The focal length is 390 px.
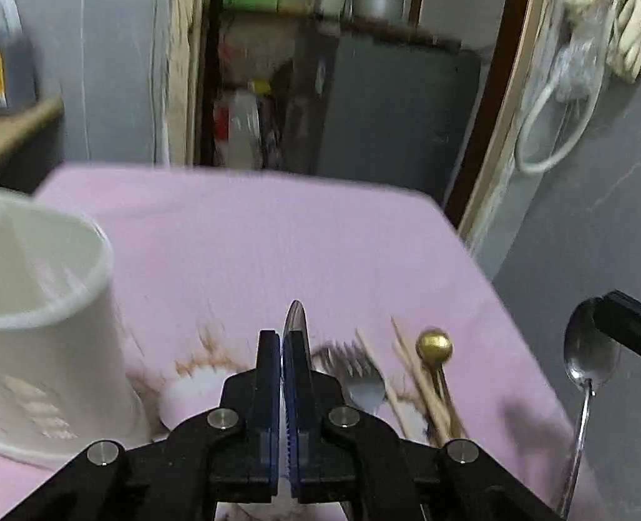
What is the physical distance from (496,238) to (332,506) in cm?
90.0

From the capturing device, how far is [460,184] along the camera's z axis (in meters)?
0.955

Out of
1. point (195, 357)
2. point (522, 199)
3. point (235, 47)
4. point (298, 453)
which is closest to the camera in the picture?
point (298, 453)

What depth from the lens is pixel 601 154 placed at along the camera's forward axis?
62.1 cm

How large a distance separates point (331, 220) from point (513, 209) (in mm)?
684

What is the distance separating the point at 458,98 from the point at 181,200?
1037 mm

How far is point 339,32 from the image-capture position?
984 mm

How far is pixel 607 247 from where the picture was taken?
621 millimetres

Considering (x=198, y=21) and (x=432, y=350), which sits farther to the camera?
(x=198, y=21)

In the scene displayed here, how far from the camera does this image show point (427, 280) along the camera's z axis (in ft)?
1.137

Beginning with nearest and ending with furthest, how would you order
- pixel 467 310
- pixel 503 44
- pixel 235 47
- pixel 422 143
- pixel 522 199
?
pixel 467 310 < pixel 503 44 < pixel 522 199 < pixel 422 143 < pixel 235 47

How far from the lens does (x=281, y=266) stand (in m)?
0.317

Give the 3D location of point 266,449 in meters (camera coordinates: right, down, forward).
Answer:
(-0.010, 0.040, 0.074)

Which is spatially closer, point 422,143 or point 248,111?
point 422,143

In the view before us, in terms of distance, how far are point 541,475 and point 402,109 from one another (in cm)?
105.6

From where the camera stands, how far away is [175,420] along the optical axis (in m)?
0.194

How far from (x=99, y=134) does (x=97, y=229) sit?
2.115ft

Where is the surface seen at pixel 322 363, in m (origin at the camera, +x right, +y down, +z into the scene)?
(0.002, 0.068, 0.248)

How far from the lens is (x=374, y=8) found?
112.9 cm

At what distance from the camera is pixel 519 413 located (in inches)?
9.53

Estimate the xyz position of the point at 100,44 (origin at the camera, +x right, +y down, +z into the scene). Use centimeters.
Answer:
(-37.4, -37.7, 50.9)

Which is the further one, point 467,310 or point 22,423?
point 467,310

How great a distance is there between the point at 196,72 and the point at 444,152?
85.9 centimetres
